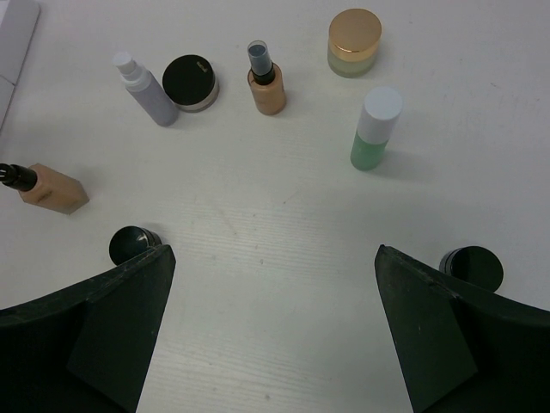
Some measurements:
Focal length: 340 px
Which one, the gold lid or the tan pump bottle at 265,78, is not the leftmost of the two?
=> The gold lid.
Were the gold lid and the tan pump bottle at 265,78 swapped, would the camera then see the tan pump bottle at 265,78 to the right or left of the gold lid?
=> Right.
Rotate the picture 90 degrees anticlockwise: which edge, bottom or top, is the black cap at 19,177 now closer to?
=> Bottom.
Which image half, right or left, should the arm drop a lid in so it is on the other side from the black-lidded round compact?
=> Right.
Which sits closer to the frame's right border: the black-lidded round compact or the white cap at 375,128?
=> The white cap.
If the small black round pot at 131,243 must end up exactly halfway across the photo, which way does it travel, left or right?
=> Right.
